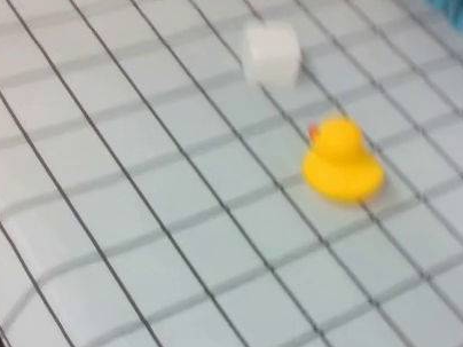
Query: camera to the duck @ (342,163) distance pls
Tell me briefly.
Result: The duck @ (342,163) is at a depth of 0.409 meters.
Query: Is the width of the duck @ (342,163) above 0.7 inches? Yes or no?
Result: Yes
